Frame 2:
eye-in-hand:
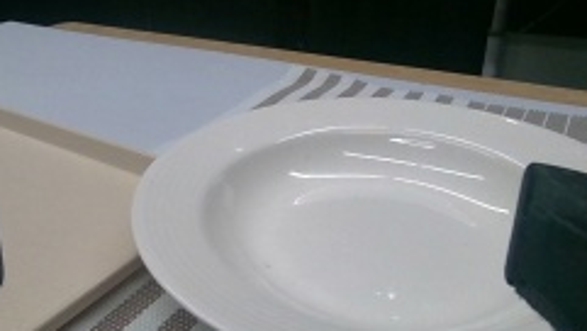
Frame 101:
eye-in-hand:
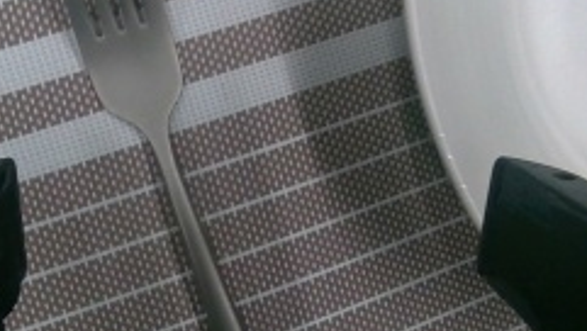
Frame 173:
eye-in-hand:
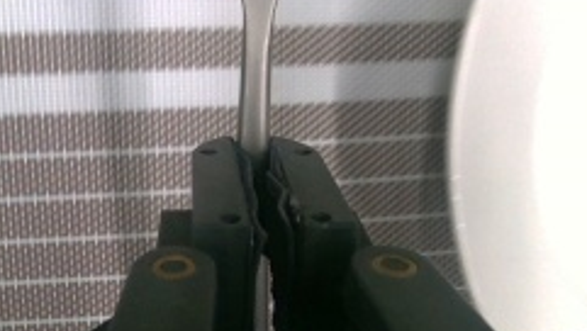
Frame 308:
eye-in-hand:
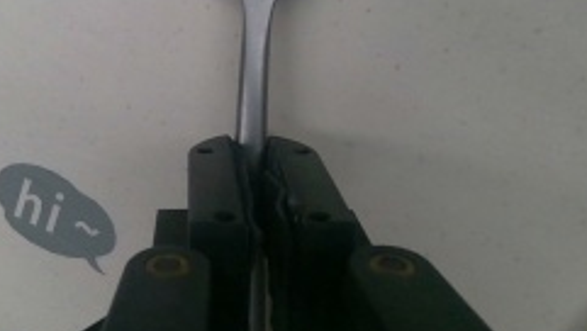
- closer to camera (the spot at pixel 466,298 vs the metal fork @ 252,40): metal fork @ 252,40
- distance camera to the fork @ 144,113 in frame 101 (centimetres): 13.5
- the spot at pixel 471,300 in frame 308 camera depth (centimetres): 12.2
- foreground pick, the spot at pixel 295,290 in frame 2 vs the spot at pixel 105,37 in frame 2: spot at pixel 295,290 in frame 2
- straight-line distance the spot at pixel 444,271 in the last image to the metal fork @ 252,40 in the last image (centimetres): 6.4
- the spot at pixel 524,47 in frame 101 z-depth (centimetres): 16.1
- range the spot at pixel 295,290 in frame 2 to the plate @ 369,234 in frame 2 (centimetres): 5.2
